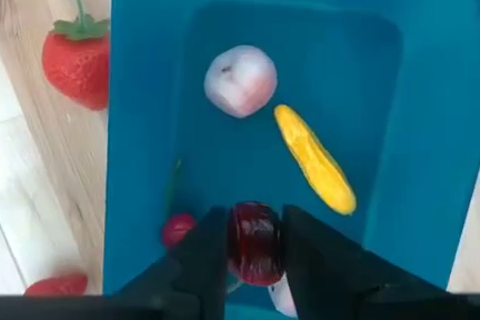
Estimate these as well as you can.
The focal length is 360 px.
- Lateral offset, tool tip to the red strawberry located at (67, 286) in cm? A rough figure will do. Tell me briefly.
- 10 cm left, more or less.
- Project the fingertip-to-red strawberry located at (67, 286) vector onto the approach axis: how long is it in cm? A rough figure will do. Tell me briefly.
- 7 cm ahead.
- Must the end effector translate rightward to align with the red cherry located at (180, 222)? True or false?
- false
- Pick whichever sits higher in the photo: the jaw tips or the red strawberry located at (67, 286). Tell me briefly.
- In the photo, the jaw tips appear higher than the red strawberry located at (67, 286).
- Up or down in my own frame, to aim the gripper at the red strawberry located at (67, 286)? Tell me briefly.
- Move the gripper down.
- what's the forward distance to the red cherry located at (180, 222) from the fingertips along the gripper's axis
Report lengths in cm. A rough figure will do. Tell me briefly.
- Approximately 7 cm.
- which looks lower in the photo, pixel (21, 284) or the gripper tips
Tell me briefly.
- Pixel (21, 284) is lower in the photo.
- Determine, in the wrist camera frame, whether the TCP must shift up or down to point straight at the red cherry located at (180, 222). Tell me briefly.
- Down, in the image.
